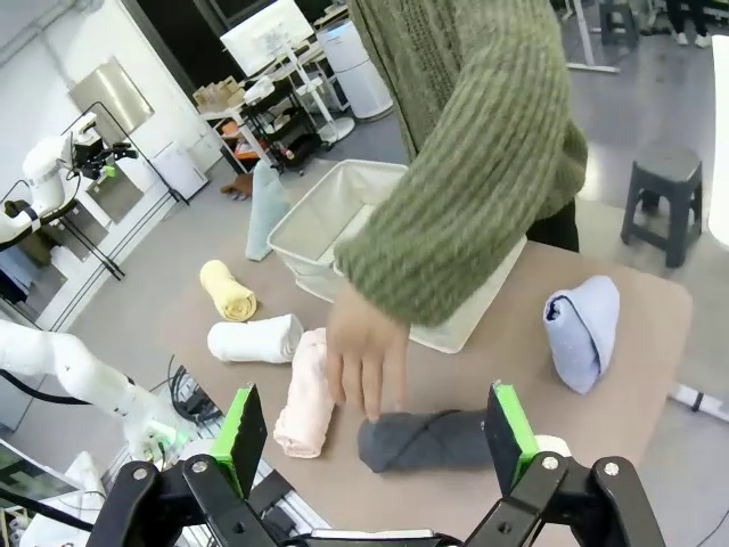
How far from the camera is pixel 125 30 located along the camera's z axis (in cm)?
315.4

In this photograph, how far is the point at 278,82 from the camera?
3048 millimetres

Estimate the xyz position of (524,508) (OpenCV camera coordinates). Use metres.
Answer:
(0.035, 0.049, 0.077)

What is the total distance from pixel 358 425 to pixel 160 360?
232.0 centimetres

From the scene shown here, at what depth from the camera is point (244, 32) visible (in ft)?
8.84

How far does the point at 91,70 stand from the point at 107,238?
177.0cm

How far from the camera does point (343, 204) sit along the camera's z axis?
972 millimetres

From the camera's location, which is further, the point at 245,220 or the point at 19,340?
the point at 245,220

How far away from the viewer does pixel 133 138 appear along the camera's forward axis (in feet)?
11.84

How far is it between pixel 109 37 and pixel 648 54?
5001 mm

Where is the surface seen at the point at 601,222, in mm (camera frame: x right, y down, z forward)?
(1132, -292, 1750)

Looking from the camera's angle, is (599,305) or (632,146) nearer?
(599,305)

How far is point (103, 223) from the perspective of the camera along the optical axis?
3.62 meters

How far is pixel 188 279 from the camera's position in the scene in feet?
9.79

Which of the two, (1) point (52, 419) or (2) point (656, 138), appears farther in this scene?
(1) point (52, 419)

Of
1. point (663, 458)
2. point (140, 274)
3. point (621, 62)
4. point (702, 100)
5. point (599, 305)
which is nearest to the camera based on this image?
point (599, 305)

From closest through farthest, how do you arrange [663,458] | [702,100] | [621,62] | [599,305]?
[599,305] → [663,458] → [702,100] → [621,62]

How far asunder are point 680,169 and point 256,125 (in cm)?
299.1

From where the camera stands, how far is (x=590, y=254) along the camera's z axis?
1.67m

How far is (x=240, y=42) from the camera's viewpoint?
2.75 metres

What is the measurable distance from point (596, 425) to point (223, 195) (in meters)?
3.75

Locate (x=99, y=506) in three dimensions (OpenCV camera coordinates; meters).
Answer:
(-0.735, 0.615, 0.854)

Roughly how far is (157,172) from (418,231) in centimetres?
418.5
